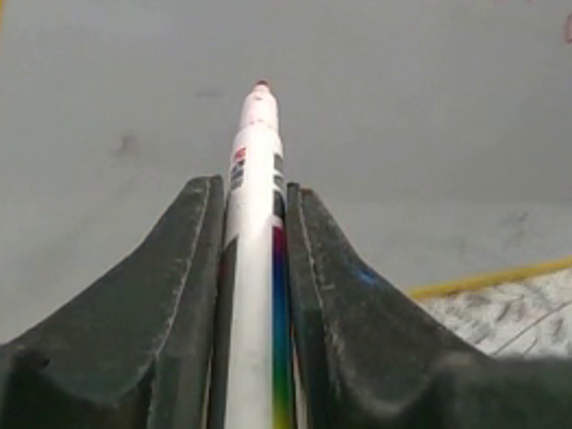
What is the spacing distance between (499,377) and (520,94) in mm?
300

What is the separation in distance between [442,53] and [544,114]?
80mm

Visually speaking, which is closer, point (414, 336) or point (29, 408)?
point (29, 408)

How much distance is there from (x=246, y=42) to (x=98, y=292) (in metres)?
0.143

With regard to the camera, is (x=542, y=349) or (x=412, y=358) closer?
(x=412, y=358)

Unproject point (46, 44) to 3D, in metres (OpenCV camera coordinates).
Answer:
(-0.054, -0.038, 0.189)

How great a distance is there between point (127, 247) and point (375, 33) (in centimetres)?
9.7

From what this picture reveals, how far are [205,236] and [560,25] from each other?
231 millimetres

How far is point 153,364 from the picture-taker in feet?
0.243

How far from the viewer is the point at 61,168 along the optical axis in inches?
8.48

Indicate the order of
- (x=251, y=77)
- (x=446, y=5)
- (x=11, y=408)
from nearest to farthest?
(x=11, y=408) < (x=251, y=77) < (x=446, y=5)

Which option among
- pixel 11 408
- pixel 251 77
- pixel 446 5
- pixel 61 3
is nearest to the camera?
pixel 11 408

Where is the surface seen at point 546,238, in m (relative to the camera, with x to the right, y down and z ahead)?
(0.125, 0.011, 0.415)

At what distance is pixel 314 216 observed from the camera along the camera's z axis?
12.4 cm

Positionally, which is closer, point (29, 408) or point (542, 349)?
point (29, 408)

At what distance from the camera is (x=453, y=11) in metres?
0.268

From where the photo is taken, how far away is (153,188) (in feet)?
0.793

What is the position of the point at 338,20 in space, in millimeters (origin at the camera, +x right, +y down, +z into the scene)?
(15, -56, 241)

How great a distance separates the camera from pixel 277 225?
0.433 ft

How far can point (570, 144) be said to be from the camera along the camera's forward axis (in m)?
0.366

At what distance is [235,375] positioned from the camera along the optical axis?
0.100 metres

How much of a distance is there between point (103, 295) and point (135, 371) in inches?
0.97

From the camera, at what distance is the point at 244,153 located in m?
0.156
